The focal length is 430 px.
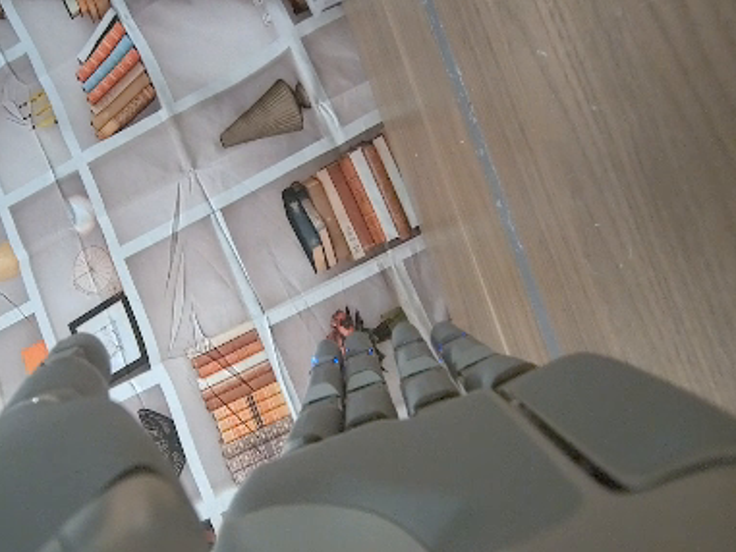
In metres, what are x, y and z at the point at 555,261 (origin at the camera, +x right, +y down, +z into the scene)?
(0.113, -0.007, 0.288)

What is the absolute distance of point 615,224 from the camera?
22.5 centimetres

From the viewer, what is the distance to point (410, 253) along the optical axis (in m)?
0.59

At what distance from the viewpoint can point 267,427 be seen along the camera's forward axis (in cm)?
55.1

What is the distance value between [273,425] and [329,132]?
1.240 ft

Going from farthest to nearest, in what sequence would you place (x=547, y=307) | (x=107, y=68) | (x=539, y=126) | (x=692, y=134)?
1. (x=107, y=68)
2. (x=547, y=307)
3. (x=539, y=126)
4. (x=692, y=134)

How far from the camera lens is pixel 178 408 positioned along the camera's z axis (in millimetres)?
550

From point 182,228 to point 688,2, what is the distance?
1.851 ft

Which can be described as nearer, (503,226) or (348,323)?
(503,226)

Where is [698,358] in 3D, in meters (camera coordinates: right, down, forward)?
(0.136, 0.033, 0.201)

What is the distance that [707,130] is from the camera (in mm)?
166

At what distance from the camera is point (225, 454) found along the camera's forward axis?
54.3 centimetres

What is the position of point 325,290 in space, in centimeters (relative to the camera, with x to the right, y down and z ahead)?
(-6.1, 1.9, 58.2)

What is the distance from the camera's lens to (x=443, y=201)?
0.46m

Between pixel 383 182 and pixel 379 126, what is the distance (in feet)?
0.24

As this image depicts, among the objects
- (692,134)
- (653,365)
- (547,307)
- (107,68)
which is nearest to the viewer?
(692,134)

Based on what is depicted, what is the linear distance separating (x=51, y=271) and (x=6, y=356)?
133 millimetres

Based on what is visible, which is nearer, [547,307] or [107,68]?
[547,307]

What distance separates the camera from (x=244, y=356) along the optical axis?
0.56 m

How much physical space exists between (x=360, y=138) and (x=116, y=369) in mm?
453

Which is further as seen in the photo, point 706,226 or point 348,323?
point 348,323

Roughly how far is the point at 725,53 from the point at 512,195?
162 mm

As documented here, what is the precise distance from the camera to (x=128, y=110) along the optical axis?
61.4 cm
